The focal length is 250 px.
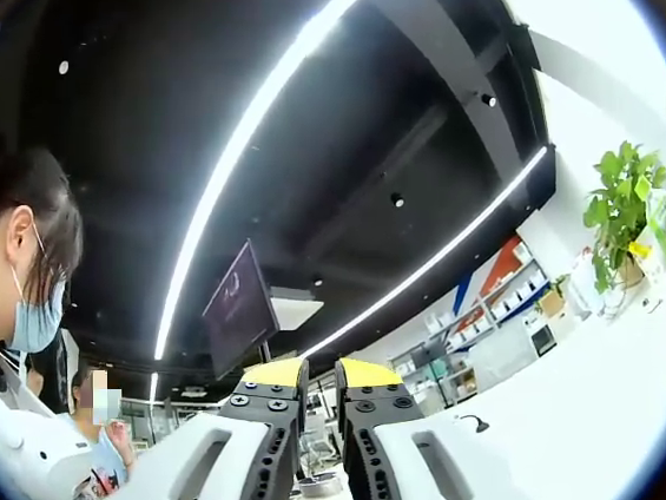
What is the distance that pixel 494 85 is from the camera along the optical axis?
1.915 m

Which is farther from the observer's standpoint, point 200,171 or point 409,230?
point 409,230

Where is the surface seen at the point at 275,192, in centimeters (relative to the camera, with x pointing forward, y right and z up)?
(241.8, -58.1, 57.8)

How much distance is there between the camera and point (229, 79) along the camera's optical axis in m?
1.488

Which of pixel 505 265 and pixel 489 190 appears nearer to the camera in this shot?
pixel 489 190

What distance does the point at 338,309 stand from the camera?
14.373 ft

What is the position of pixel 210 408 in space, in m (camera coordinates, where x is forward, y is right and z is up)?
(4.898, -3.118, -4.140)

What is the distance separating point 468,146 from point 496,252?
313.7 centimetres

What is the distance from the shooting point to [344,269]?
360.2 cm

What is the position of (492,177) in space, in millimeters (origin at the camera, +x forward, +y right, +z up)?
(3070, 2403, 1073)

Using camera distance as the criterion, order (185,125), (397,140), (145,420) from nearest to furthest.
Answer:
1. (185,125)
2. (397,140)
3. (145,420)

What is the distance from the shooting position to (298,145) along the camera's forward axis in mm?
2127

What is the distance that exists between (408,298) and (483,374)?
12.277 feet

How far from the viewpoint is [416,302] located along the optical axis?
202.67 inches

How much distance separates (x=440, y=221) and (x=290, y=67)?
3.021 metres

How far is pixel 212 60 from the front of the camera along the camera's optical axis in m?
1.320

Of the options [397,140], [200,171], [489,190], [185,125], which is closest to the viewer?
[185,125]

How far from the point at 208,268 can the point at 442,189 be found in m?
3.211

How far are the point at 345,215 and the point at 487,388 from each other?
231.4cm

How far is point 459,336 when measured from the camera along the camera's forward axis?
4651 millimetres

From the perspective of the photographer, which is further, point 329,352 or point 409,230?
point 329,352

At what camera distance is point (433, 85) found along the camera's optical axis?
6.352 feet

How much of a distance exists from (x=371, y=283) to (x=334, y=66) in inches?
128.24
